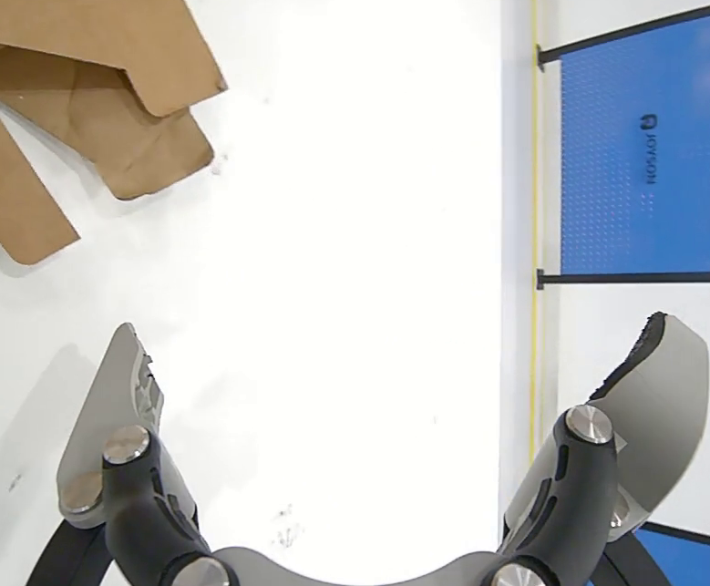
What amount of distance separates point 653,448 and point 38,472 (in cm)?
18.4

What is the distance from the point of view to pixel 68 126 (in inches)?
5.70

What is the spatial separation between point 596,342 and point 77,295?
2.905m

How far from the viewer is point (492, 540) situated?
1.486 feet

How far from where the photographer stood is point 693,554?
2.240 m

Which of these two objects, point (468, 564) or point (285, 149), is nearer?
point (468, 564)

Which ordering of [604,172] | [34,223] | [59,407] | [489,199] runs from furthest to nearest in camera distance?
1. [604,172]
2. [489,199]
3. [59,407]
4. [34,223]

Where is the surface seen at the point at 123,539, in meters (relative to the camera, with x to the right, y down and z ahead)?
(-0.038, 0.040, 0.070)

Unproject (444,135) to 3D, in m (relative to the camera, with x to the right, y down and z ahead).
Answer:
(0.067, -0.128, 0.364)

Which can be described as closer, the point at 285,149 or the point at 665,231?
the point at 285,149

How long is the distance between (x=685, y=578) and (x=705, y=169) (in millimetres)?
2273

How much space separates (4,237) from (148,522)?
104 mm

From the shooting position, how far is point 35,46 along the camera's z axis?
12.4 cm

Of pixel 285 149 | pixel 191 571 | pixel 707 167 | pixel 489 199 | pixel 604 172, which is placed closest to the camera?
pixel 191 571

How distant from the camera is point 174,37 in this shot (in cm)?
15.5

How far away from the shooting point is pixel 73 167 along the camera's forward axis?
158mm

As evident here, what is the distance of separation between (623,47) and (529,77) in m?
0.582

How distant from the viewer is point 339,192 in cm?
26.4

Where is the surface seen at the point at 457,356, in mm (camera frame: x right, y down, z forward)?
(83, 61, 386)

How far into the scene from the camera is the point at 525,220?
8.015 ft

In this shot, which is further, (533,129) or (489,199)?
(533,129)

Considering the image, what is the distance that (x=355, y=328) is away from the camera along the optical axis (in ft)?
0.909

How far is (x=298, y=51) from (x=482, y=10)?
277mm
